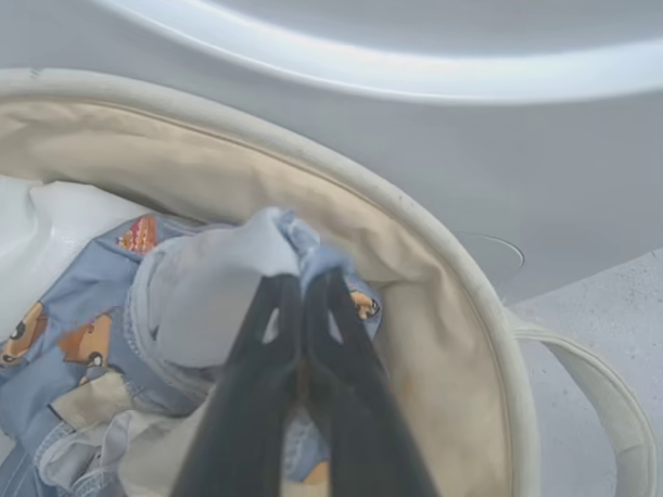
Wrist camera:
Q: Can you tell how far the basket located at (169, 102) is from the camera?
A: 25.1 cm.
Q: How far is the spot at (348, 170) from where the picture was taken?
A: 27.6 cm.
